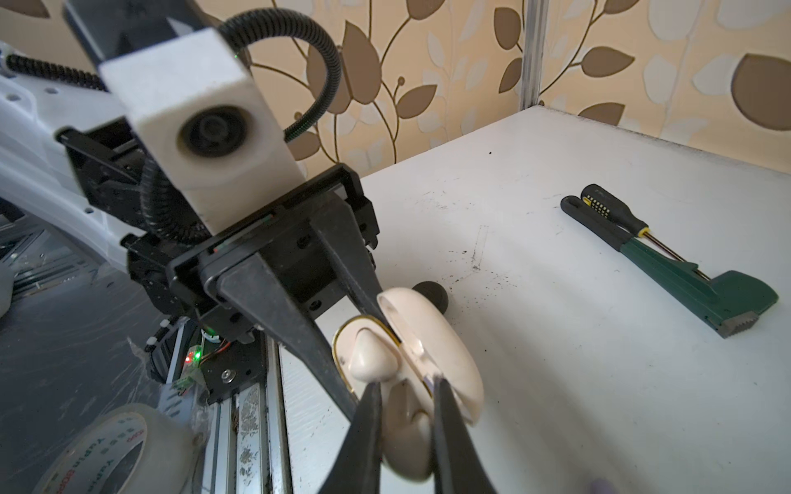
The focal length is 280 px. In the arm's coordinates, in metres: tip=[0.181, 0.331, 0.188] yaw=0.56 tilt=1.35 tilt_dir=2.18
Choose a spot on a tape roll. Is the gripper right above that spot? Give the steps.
Tape roll: pixel (105, 453)
Where the gripper would land: (405, 403)
Offset right in the image ≈ -0.317 m
Offset up in the image ≈ 0.039 m (measured in the arm's xy plane; from this camera angle, the point appears below the landing spot)
Image right, in the arm's axes = (cos(yaw), sin(yaw)) = (cos(0.56), sin(0.56)) = (0.847, 0.531)
Image up, in the arm's axes = (-sin(yaw), cos(yaw)) = (-0.531, 0.847)
Move = offset right × image right + offset up × image up = -0.317 × (0.847, 0.531) + 0.039 × (-0.531, 0.847) = (-0.289, -0.135) m
Target = tip + move = (0.181, 0.331) + (-0.289, -0.135) = (-0.108, 0.196) m
Length of the move = √((-0.289)² + (-0.135)²) = 0.319 m
Lined up (within 0.02 m)? 0.319 ≥ 0.02, so no
